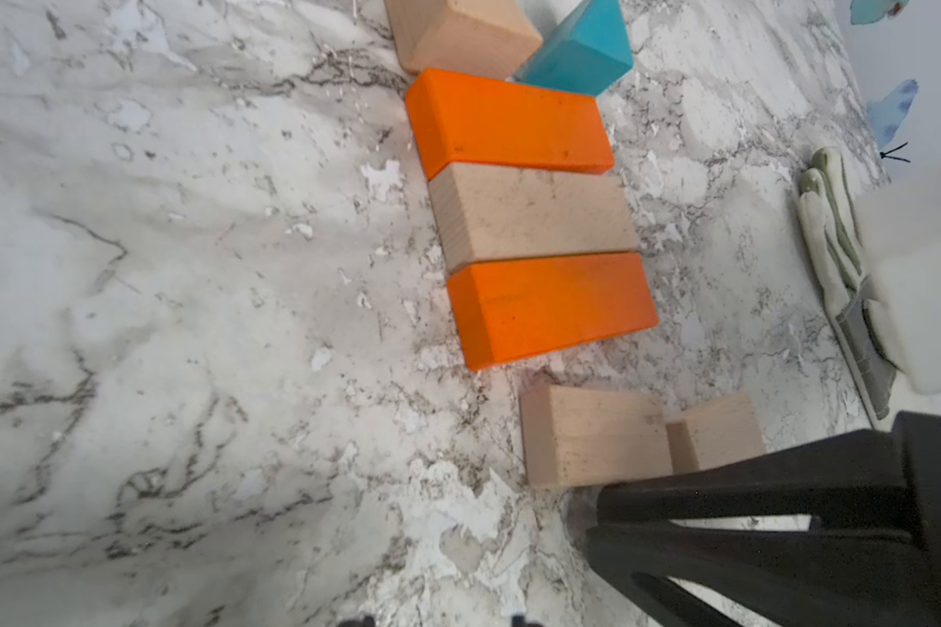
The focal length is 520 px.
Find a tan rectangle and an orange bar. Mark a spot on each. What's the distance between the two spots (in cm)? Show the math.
Tan rectangle: at (507, 213), depth ≈ 16.7 cm
Orange bar: at (482, 120), depth ≈ 16.8 cm
Difference in the image plane ≈ 3.0 cm
Depth difference = 16.8 - 16.7 = 0.1 cm
Distance = √(difference in the image plane² + depth difference²) = √(3.0² + 0.1²) = 3.0 cm
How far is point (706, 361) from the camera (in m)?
0.246
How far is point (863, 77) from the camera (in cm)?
59.9
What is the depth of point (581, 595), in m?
0.168
